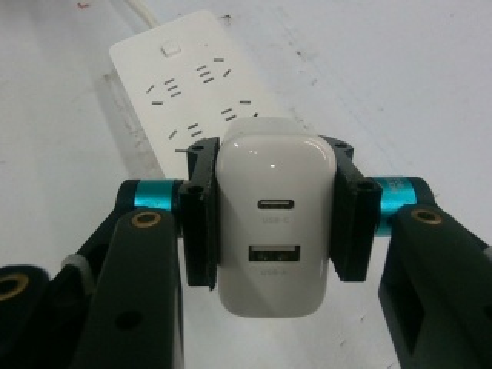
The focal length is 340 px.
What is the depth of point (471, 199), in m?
0.226
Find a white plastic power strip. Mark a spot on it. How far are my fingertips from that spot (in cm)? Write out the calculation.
Where the fingertips would meet: at (265, 203), depth ≈ 11.2 cm
White plastic power strip: at (182, 76), depth ≈ 23.9 cm
Ahead = object depth − fingertip depth = 23.9 − 11.2 = 12.7 cm
Right of the fingertips ≈ -5.0 cm
Down from the fingertips ≈ -8.4 cm
Total distance = √(ahead² + right² + down²) = √(12.7² + (-5.0)² + (-8.4)²) = 16.0 cm
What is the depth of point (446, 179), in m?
0.233
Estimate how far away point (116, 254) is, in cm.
6.5
